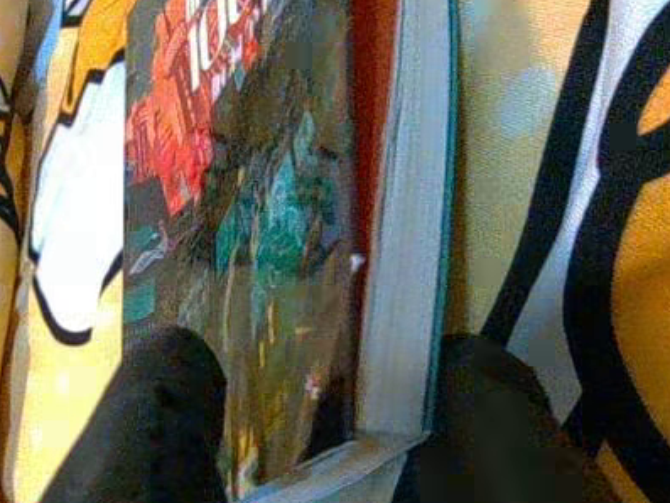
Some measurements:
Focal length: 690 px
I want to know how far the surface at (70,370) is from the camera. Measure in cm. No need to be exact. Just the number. 25
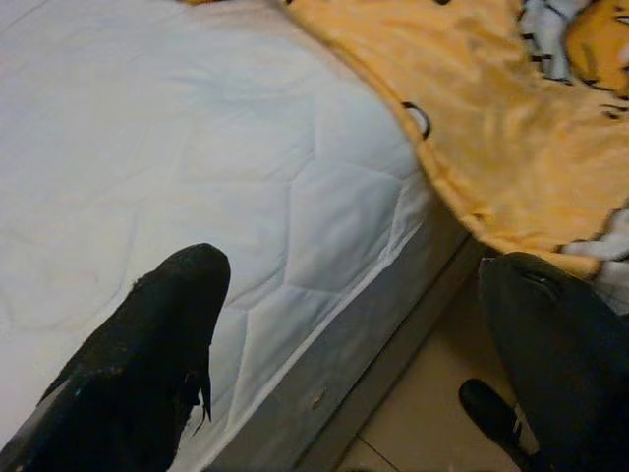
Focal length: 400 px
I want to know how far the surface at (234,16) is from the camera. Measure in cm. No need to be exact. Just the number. 44
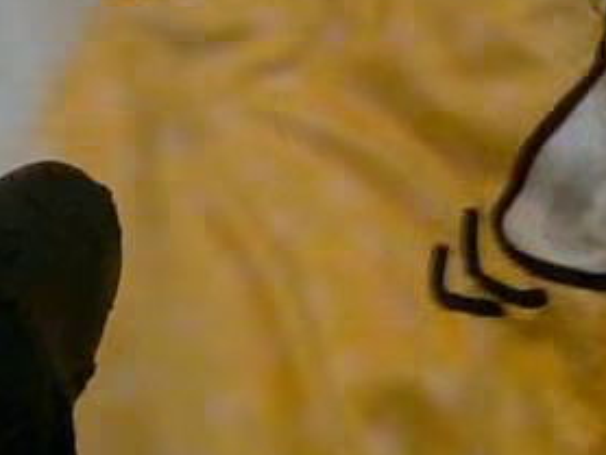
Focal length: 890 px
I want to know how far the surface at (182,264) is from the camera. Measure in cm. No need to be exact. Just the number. 28
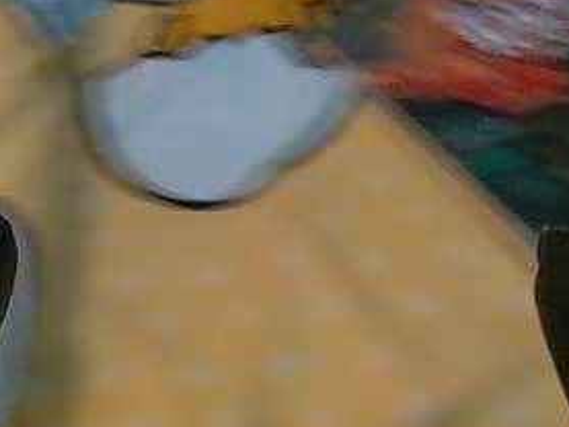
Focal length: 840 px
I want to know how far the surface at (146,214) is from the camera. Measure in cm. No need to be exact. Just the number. 35
